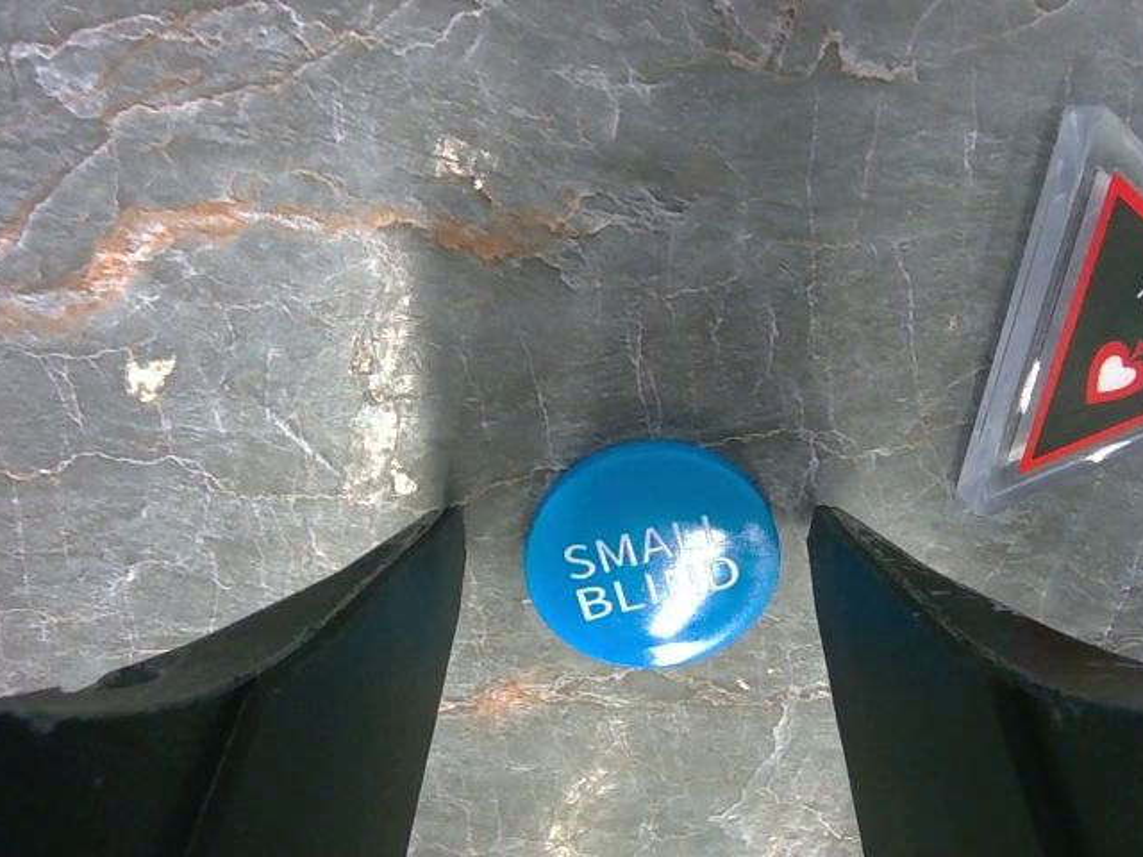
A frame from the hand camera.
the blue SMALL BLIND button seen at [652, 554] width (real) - 5 cm
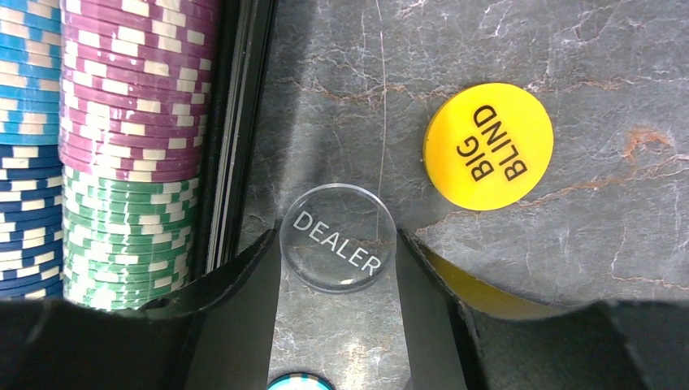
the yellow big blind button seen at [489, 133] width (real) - 5 cm
